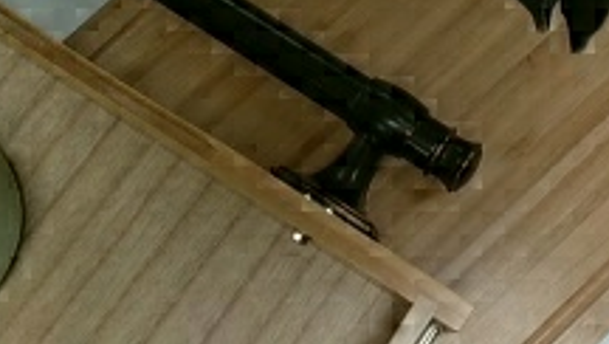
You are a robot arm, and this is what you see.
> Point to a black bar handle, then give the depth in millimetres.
(207,7), 383 mm
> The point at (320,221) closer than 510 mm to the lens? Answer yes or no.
Yes.
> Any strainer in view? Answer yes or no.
No.
